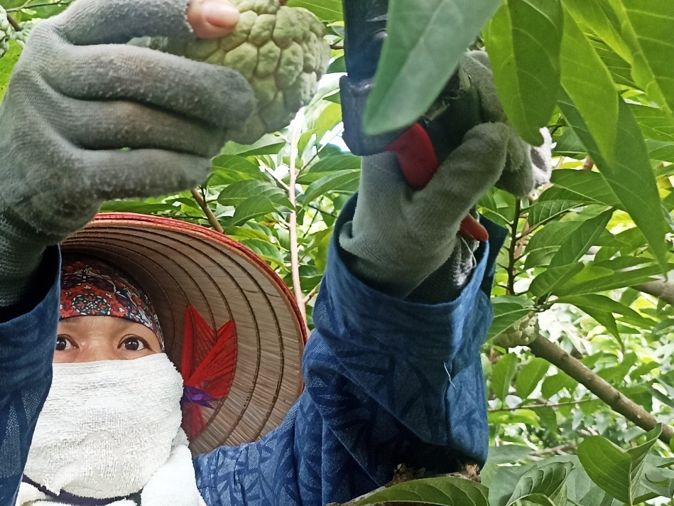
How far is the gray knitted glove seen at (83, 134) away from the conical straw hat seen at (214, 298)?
26.4 in

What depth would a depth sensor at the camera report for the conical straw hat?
46.3 in

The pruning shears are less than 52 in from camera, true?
yes

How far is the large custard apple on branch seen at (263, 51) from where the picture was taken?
20.2 in

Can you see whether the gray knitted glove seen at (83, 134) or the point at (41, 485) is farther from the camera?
the point at (41, 485)

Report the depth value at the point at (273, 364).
46.9 in

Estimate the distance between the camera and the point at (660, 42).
17.6 in

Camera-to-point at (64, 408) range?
41.2 in

